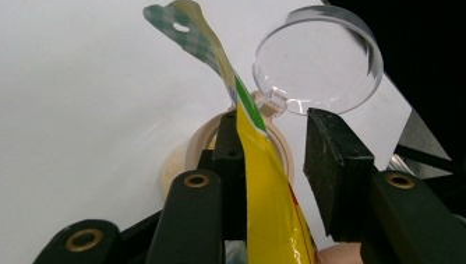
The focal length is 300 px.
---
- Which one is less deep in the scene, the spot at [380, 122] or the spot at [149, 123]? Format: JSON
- {"result": "spot at [149, 123]"}
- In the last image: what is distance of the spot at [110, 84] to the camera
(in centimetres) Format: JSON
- {"result_cm": 27.7}
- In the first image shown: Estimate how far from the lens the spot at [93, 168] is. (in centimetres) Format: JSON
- {"result_cm": 25.2}
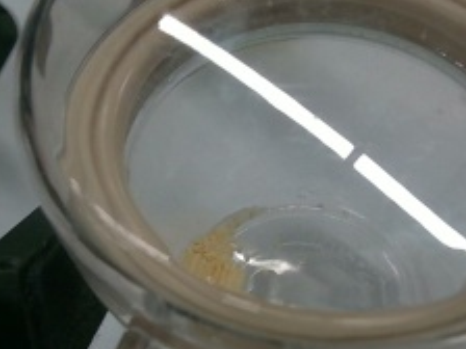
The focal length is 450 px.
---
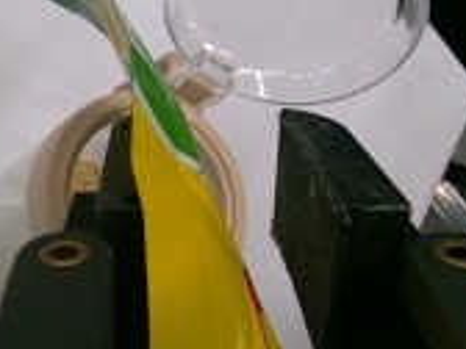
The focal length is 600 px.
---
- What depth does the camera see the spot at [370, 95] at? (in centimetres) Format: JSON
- {"result_cm": 42.9}
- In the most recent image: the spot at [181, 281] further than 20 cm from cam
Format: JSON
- {"result": false}
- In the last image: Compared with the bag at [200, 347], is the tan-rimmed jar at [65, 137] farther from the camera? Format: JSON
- {"result": true}
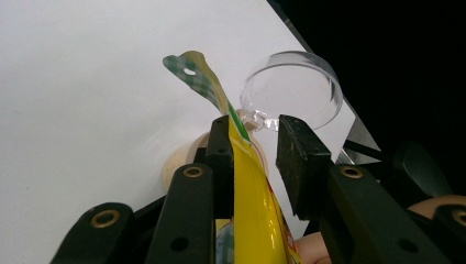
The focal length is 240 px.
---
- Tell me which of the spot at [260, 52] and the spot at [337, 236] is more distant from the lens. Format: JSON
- {"result": "spot at [260, 52]"}
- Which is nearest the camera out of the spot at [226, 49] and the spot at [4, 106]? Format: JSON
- {"result": "spot at [4, 106]"}
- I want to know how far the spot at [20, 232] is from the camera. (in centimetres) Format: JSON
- {"result_cm": 19.9}
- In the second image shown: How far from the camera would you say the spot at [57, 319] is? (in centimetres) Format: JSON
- {"result_cm": 7.6}
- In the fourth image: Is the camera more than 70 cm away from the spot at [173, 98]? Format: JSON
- {"result": false}
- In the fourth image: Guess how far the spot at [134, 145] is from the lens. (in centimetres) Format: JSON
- {"result_cm": 26.1}
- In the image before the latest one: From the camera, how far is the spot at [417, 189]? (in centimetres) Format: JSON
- {"result_cm": 43.5}
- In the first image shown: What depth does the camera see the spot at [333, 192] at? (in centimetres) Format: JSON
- {"result_cm": 8.0}
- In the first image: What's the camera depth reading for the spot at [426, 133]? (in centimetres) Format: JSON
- {"result_cm": 141.8}
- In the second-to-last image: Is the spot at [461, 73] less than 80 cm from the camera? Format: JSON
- {"result": true}
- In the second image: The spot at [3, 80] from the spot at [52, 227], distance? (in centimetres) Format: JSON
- {"result_cm": 22.5}
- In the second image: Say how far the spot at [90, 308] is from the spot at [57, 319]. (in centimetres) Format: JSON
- {"result_cm": 1.1}
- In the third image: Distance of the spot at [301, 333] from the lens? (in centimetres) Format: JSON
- {"result_cm": 34.9}
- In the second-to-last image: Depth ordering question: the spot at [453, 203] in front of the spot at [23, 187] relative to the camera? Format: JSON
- {"result": false}
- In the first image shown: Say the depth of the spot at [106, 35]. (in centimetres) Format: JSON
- {"result_cm": 28.7}
